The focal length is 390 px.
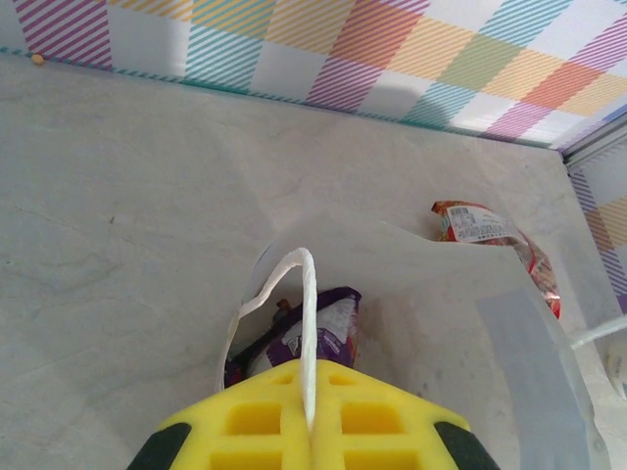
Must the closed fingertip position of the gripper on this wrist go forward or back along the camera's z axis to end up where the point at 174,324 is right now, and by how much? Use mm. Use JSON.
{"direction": "forward", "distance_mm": 296}

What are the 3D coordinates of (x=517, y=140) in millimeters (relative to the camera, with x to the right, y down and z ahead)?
(412, -188, 749)

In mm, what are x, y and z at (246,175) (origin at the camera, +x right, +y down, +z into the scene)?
(-77, -76, 485)

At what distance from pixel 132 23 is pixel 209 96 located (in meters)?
0.12

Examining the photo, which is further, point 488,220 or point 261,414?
point 488,220

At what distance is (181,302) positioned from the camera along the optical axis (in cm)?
39.9

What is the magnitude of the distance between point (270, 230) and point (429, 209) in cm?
25.6

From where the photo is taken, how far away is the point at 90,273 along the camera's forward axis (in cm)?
37.8

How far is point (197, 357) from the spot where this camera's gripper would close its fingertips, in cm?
32.4

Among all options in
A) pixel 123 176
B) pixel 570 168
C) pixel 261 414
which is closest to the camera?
pixel 261 414

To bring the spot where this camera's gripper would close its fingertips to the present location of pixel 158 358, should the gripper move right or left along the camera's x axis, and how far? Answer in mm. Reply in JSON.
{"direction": "left", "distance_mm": 146}

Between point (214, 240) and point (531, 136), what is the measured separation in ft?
2.14

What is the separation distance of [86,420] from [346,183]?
0.40 m

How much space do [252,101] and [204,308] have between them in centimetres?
29.6

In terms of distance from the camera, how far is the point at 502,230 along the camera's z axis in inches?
19.89

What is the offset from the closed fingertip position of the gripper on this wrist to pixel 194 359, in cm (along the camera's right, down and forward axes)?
(-11.4, 8.8, 29.1)

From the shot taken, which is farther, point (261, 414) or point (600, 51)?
point (600, 51)

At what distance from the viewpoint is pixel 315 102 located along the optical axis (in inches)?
23.03

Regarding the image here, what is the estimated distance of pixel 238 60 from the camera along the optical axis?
498 mm

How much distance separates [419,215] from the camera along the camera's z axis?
1.858ft

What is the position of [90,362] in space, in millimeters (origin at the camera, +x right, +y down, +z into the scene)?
(-200, 116, 350)

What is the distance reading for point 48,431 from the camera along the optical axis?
321 mm

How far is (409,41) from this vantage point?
0.50 m

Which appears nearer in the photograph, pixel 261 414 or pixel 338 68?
pixel 261 414

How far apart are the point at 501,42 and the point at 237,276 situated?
46.9 centimetres

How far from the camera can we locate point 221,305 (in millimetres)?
413

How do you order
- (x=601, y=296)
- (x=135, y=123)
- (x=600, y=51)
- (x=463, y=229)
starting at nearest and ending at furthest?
(x=135, y=123)
(x=463, y=229)
(x=600, y=51)
(x=601, y=296)
